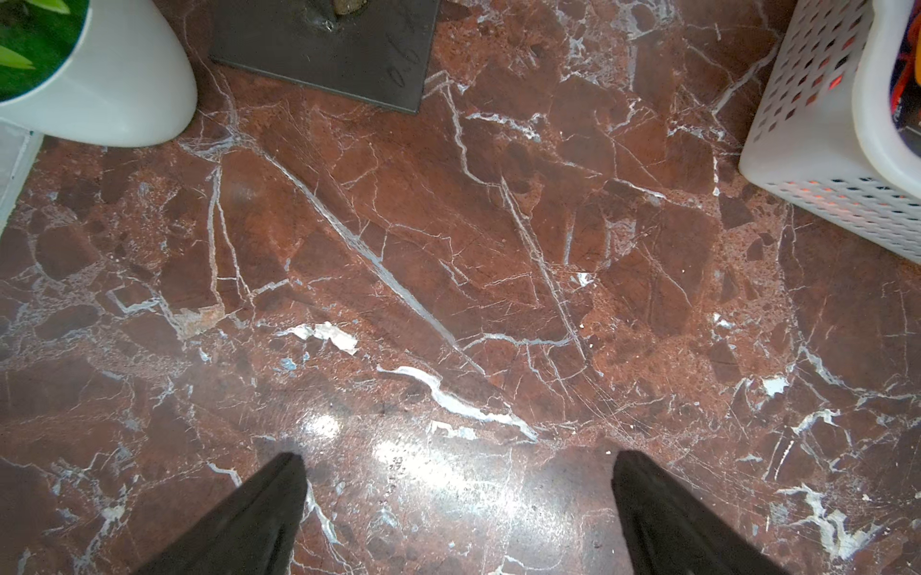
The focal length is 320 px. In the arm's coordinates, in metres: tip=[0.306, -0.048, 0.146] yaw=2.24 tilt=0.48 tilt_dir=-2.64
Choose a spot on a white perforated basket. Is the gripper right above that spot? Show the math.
White perforated basket: at (826, 154)
Spot straight below the gripper: (441, 362)
Error right in the picture ≈ 0.204 m
Error up in the picture ≈ 0.118 m
Picture right, in the arm's axes = (cos(yaw), sin(yaw)) = (cos(2.24), sin(2.24)) = (-0.620, 0.784)
Picture up, in the arm's axes = (-sin(yaw), cos(yaw)) = (-0.784, -0.620)
Move = error right · picture right + error up · picture up = 0.204 · (-0.620, 0.784) + 0.118 · (-0.784, -0.620) = (-0.219, 0.087) m
Target = tip + move = (0.306, -0.048) + (-0.219, 0.087) = (0.087, 0.039) m
Distance to move = √((-0.219)² + 0.087²) = 0.236 m
Lined up (within 0.02 m)? 0.236 ≥ 0.02, so no
